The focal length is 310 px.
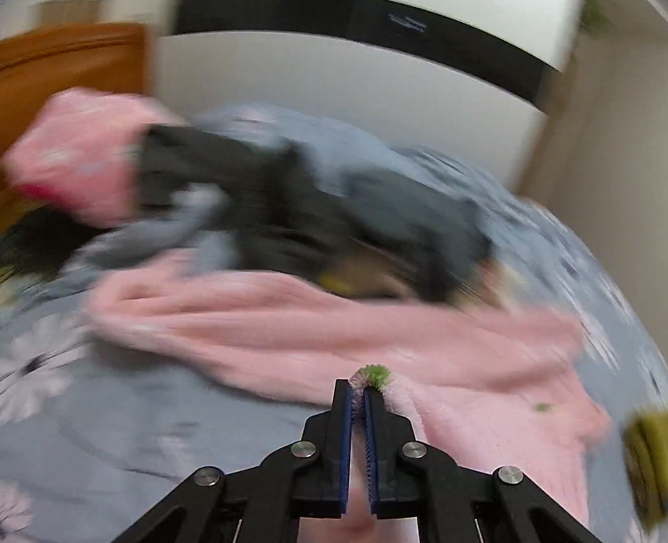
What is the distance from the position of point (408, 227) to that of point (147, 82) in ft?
4.63

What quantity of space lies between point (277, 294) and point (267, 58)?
139.0cm

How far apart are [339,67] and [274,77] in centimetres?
31.5

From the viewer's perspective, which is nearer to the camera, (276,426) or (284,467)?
(284,467)

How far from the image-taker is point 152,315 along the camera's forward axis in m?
0.36

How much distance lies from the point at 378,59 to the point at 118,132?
1239 mm

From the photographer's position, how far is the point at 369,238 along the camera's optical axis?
45.8 centimetres

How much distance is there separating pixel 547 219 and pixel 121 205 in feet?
4.45

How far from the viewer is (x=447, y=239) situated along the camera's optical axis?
0.44 m

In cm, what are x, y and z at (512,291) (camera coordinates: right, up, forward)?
(35.4, -3.4, 54.5)

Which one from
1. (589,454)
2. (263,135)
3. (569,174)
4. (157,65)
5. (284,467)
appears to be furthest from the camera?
(569,174)

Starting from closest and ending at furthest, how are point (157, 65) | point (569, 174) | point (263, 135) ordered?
1. point (263, 135)
2. point (157, 65)
3. point (569, 174)

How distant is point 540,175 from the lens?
2.31 metres

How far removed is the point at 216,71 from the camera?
1.27m

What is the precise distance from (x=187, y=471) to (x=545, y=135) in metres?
3.06

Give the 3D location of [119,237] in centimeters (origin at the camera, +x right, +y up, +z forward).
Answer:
(-34.1, 6.3, 41.0)

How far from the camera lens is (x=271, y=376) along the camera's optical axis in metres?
0.35

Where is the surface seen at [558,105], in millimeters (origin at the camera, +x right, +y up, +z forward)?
(1891, 1510, 1890)

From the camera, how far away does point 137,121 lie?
45.3 cm

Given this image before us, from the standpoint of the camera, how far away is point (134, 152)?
0.42 metres

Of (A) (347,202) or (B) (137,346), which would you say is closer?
(B) (137,346)

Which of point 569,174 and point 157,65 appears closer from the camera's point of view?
point 157,65

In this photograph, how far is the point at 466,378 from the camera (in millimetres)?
349
